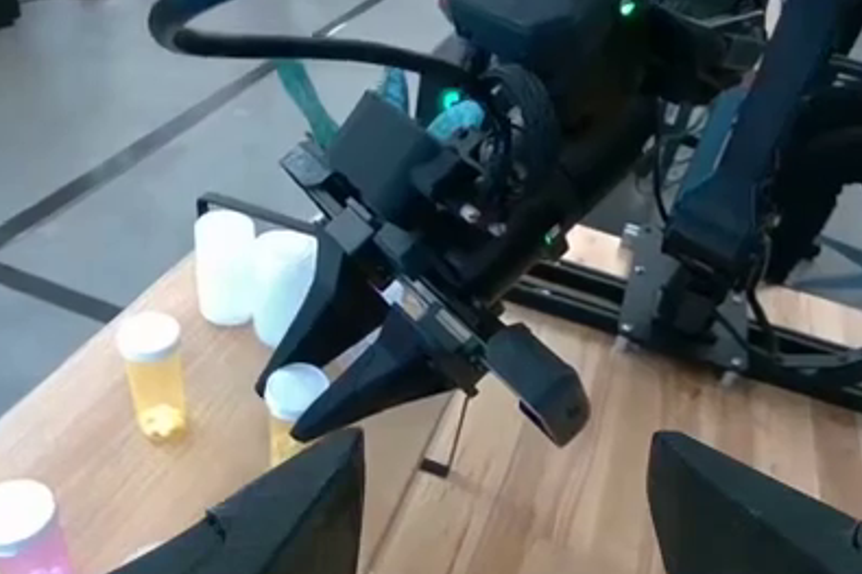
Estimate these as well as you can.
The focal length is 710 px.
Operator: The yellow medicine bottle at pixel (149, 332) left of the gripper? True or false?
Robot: true
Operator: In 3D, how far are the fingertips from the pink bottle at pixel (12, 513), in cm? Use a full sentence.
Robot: The pink bottle at pixel (12, 513) lies roughly 21.5 centimeters from the fingertips.
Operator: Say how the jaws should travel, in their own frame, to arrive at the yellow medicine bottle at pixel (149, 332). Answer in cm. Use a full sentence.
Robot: It's 15.0 centimeters left, 5.0 centimeters down and 20.5 centimeters forward in the gripper's frame.
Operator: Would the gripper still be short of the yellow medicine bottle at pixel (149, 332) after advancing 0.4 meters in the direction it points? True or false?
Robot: false
